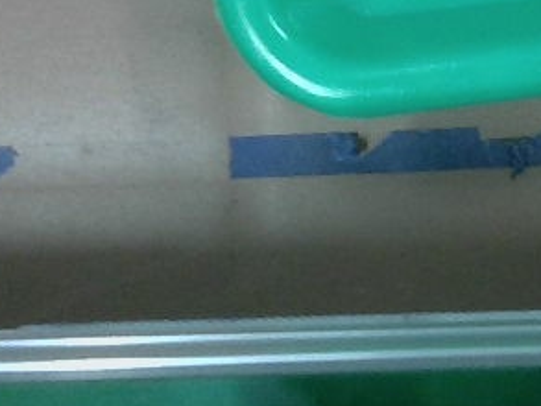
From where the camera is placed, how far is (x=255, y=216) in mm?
210

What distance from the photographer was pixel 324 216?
20.8cm

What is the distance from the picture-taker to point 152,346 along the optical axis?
15.2cm

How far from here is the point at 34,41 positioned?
0.21 m

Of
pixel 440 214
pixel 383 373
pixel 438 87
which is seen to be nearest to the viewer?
pixel 383 373

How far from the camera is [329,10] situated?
19.1cm

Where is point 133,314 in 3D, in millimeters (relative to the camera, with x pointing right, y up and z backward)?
(-34, -28, -218)

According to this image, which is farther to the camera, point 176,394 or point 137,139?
point 137,139

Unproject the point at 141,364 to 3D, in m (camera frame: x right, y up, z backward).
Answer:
(-0.021, -0.027, -0.146)

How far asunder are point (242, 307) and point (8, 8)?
0.09 metres

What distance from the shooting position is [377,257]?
0.21m

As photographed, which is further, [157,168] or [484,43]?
[157,168]

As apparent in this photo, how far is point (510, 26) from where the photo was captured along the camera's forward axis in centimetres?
18.1

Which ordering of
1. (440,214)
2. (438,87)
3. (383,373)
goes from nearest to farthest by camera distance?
(383,373), (438,87), (440,214)

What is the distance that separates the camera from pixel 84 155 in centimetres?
21.3

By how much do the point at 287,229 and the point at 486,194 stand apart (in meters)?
0.05

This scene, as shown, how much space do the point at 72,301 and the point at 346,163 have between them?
76mm

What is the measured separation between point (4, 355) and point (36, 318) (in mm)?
69

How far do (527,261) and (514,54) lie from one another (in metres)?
0.06

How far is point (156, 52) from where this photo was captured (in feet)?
0.68

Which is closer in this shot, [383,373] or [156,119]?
[383,373]

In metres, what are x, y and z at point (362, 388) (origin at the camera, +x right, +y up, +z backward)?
(0.015, -0.031, -0.143)
